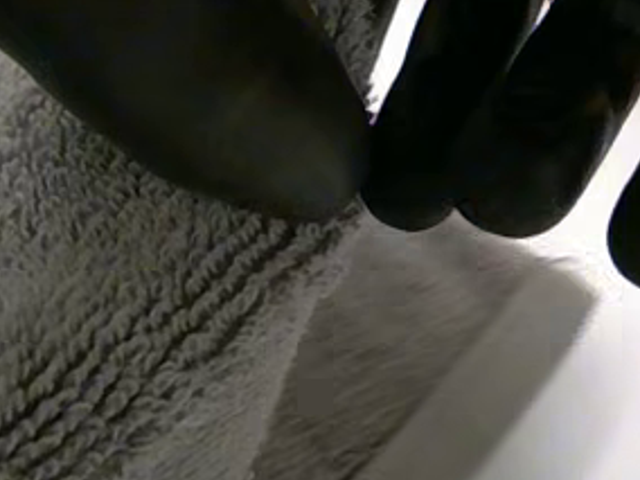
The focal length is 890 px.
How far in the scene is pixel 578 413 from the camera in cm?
23.0

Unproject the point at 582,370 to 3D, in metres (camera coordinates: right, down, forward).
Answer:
(0.074, 0.037, 0.244)

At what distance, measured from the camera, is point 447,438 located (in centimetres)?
20.5

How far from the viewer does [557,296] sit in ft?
0.864

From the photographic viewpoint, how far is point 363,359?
0.214 metres

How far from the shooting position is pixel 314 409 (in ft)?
0.646

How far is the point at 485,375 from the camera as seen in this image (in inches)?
8.88

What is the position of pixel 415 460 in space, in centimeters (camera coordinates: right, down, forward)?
(2.2, 5.0, 19.6)

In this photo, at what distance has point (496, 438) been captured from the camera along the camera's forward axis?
21.1 centimetres

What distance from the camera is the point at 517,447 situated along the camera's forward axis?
212 millimetres

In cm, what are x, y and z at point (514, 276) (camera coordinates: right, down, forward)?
(5.8, 1.1, 26.1)

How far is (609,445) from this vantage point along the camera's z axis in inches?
8.92
